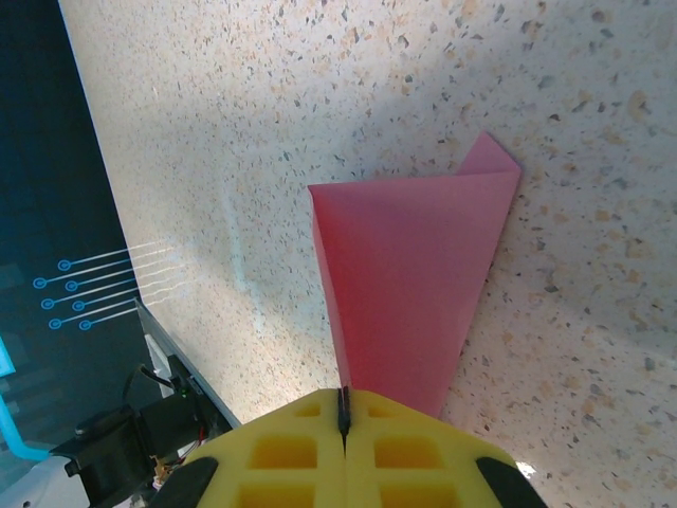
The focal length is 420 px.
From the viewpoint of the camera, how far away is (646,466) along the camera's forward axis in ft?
0.329

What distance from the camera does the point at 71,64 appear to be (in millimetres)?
614

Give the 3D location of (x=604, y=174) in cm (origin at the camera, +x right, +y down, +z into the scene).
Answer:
(5.8, -1.8, 9.0)

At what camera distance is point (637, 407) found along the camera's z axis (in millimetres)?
98

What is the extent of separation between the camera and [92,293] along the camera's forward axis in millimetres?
698

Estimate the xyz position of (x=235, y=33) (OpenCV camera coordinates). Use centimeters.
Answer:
(-5.1, -10.8, 19.8)

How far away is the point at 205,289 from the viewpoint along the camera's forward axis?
36.0 cm

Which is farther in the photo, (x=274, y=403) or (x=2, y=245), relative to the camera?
(x=2, y=245)

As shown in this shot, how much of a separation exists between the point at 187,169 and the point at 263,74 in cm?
14.6

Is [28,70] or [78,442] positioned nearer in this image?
[78,442]

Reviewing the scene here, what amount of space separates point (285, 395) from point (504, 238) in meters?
0.210

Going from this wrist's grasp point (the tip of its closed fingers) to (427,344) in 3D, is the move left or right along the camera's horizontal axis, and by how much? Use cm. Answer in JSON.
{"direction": "right", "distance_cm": 2.7}

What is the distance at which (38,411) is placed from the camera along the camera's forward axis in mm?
690

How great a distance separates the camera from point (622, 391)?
10.0cm

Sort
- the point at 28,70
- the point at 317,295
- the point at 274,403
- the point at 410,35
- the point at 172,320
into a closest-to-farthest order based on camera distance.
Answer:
the point at 410,35 < the point at 317,295 < the point at 274,403 < the point at 172,320 < the point at 28,70

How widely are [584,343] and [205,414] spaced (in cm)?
45.1

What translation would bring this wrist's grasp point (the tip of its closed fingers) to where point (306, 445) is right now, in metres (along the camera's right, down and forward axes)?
(-0.007, -0.003, -0.024)

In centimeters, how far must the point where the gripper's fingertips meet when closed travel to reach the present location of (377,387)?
4.8

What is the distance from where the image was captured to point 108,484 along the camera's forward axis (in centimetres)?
40.7

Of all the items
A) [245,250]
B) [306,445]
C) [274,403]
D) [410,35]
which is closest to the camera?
[306,445]

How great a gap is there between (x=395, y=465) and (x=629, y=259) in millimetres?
68

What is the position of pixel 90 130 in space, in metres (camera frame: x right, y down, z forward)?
(-0.394, -0.201, 0.647)

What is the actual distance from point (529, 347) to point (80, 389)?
2.683 ft

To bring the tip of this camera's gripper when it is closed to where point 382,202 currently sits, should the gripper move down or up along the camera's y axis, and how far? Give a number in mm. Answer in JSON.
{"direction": "up", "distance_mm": 51}

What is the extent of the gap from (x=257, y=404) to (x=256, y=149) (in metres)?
0.215

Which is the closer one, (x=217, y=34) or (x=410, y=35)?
(x=410, y=35)

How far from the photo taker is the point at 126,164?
481 millimetres
